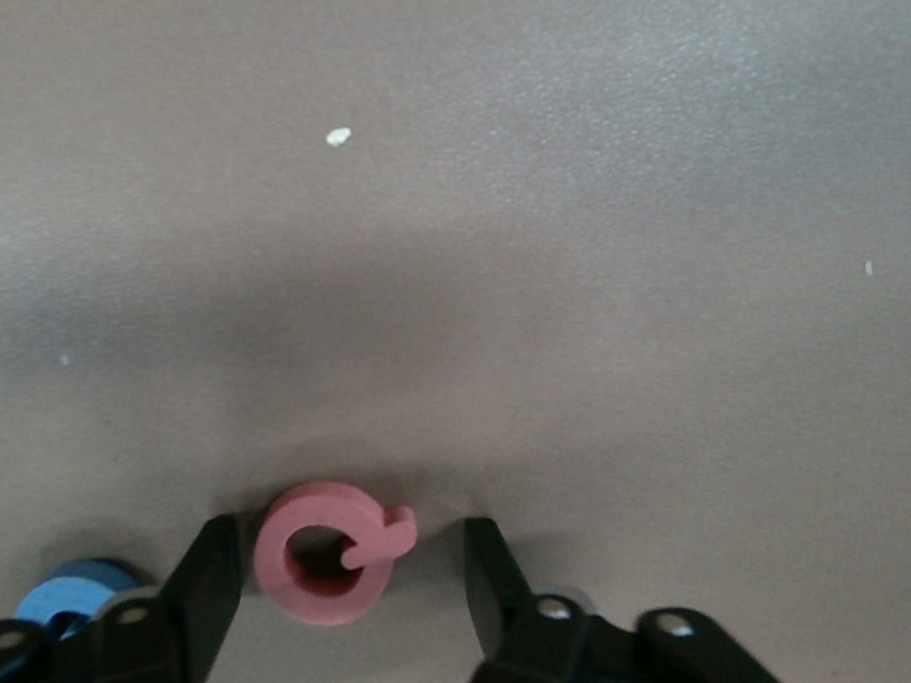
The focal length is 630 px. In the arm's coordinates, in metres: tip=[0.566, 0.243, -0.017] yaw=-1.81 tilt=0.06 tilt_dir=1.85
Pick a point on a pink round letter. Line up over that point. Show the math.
Pink round letter: pixel (334, 550)
Going straight down, the gripper lands at: (351, 545)
Offset right in the picture: about -0.003 m
Offset up in the picture: about 0.003 m
Picture right, in the arm's axes = (cos(yaw), sin(yaw)) = (cos(-1.81), sin(-1.81)) = (-0.237, -0.972)
Picture up, in the arm's axes = (-sin(yaw), cos(yaw)) = (0.972, -0.237)
Move = offset right * picture right + offset up * picture up = -0.003 * (-0.237, -0.972) + 0.003 * (0.972, -0.237) = (0.004, 0.002) m
Goal = tip + move = (0.566, 0.243) + (0.004, 0.002) = (0.570, 0.245) m
Distance to move = sqrt(0.004^2 + 0.002^2) = 0.004 m
Lined up to begin with (within 0.02 m)? 0.004 < 0.02, so yes
